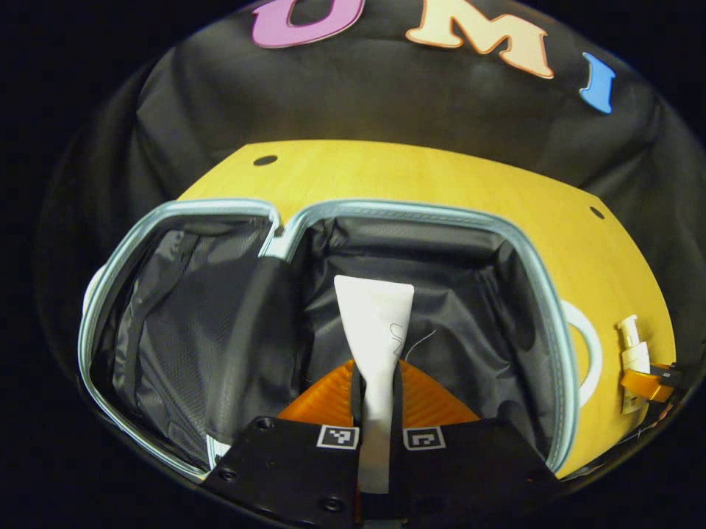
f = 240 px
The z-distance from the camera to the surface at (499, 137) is 414 mm.
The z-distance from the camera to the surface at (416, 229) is 206 mm.
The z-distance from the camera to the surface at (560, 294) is 219 mm.
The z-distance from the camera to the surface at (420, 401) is 86 mm.
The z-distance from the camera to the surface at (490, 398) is 150 mm.
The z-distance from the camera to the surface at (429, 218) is 198 mm.
